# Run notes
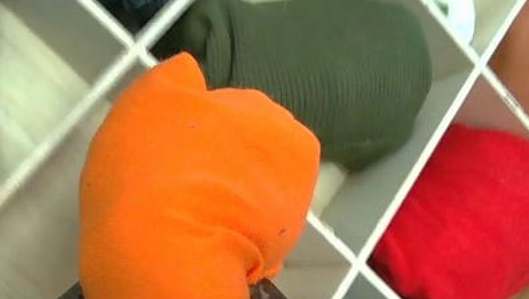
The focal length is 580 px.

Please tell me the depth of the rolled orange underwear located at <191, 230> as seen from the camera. around 0.109 meters
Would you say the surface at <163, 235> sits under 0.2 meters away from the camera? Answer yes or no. yes
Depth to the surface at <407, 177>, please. around 0.230 meters
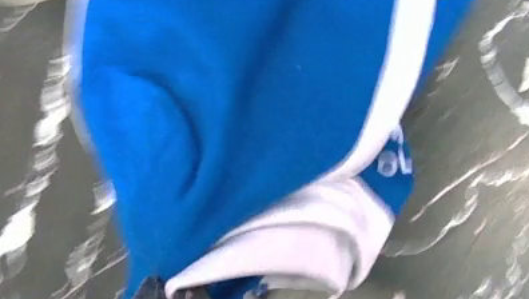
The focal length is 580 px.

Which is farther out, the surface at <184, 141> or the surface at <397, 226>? the surface at <397, 226>
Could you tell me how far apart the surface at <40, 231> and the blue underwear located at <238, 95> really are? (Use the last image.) around 0.136 meters
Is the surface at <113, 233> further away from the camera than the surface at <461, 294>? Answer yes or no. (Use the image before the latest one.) no
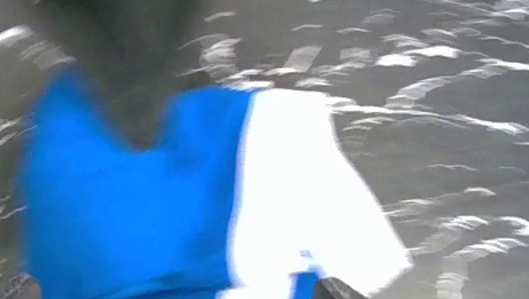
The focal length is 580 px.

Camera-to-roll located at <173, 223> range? around 0.193 meters
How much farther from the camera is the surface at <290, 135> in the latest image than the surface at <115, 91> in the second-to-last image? 0.066 meters
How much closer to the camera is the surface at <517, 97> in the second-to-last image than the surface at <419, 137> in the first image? 0.046 meters
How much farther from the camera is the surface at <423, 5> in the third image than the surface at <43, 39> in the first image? 0.081 meters
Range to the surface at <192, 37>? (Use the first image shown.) around 0.199 meters
